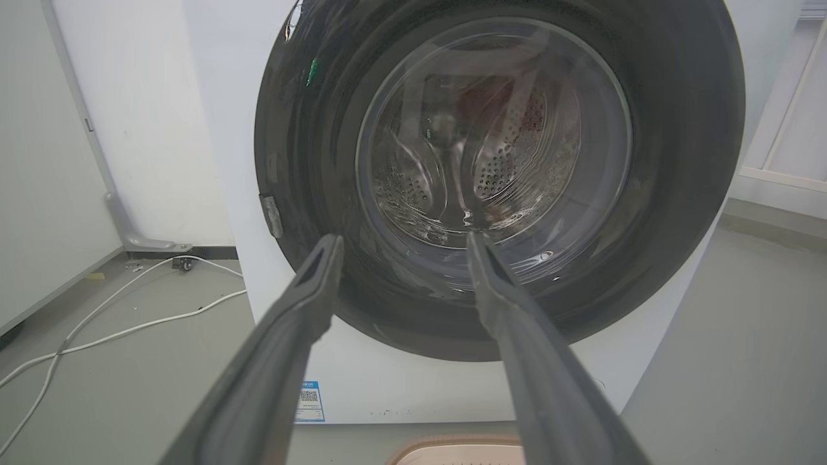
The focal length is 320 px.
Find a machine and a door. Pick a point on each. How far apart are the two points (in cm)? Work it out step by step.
Machine: at (404, 242), depth ≈ 41.5 cm
Door: at (678, 162), depth ≈ 31.8 cm
Difference across the image ≈ 29.8 cm
Depth difference = 41.5 − 31.8 = 9.7 cm
Total distance = √(difference across the image² + depth difference²) = √(29.8² + 9.7²) = 31.3 cm
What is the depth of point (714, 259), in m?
1.049
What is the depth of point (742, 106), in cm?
28.4
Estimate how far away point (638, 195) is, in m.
0.345
